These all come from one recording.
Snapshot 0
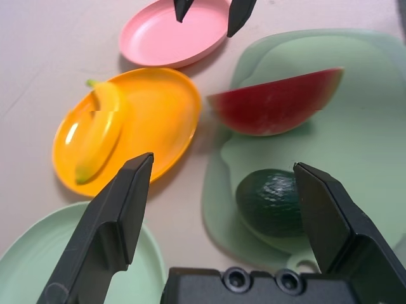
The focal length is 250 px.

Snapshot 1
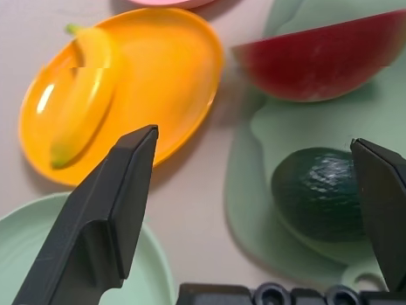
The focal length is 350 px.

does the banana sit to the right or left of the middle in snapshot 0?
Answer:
left
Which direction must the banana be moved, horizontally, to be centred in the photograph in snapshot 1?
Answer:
right
